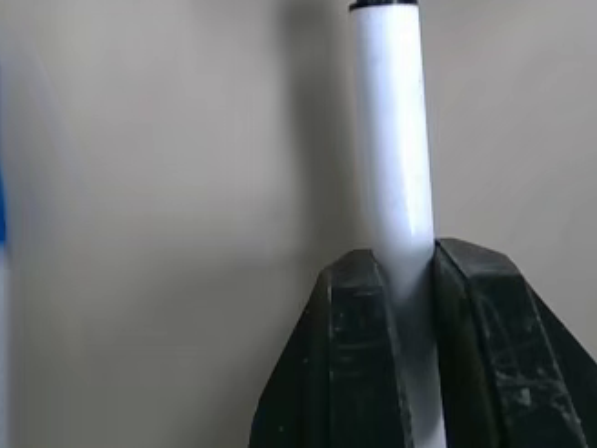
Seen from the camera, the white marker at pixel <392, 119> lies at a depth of 93 mm.
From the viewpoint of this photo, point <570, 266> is 113 mm away.
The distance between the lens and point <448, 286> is 86 mm.
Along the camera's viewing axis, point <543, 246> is 112 mm out.
